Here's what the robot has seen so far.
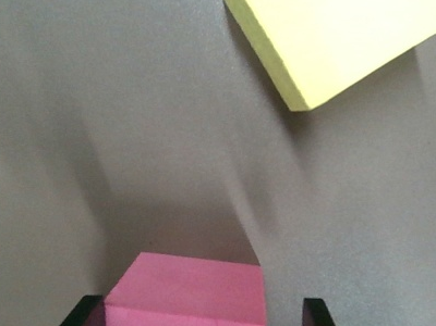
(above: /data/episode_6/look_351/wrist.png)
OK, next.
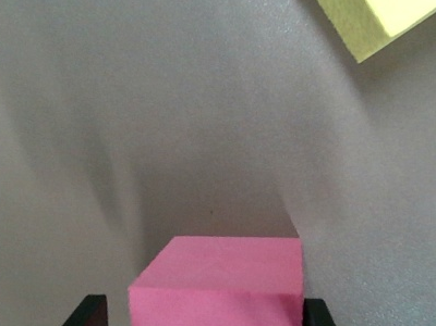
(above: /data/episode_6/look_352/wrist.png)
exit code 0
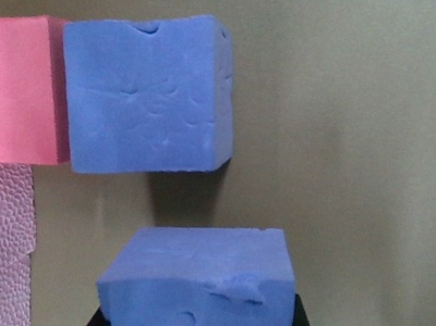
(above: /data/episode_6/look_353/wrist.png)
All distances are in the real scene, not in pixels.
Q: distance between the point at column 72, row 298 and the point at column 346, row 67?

7.8 in

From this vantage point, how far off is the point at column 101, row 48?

6.3 in

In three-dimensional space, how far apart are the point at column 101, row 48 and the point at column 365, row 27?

4.8 in

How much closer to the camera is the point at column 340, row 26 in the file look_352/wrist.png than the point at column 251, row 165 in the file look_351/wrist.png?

1.2 in

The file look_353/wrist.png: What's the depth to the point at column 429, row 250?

8.3 in

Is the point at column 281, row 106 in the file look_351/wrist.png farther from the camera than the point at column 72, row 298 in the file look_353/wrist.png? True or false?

False

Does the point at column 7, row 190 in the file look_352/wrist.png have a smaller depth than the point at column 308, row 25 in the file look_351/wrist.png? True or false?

False

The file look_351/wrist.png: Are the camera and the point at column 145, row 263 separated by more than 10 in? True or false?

False

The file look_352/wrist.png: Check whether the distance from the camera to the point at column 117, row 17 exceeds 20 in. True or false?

False

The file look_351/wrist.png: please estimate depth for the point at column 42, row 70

7.9 in

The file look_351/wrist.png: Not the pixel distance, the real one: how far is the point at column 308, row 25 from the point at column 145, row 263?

4.9 in

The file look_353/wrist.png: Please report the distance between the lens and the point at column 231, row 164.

8.7 in

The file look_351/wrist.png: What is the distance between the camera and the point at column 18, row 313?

8.6 in

